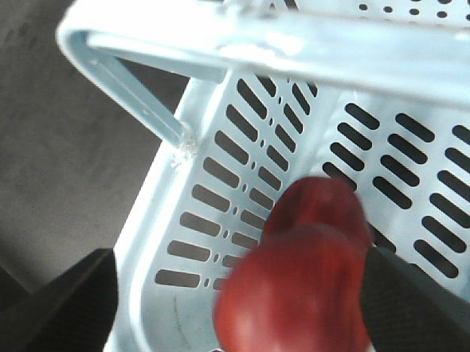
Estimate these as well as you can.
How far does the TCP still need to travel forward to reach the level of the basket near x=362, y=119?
21.5 centimetres
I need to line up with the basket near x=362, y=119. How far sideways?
9.9 centimetres to the right
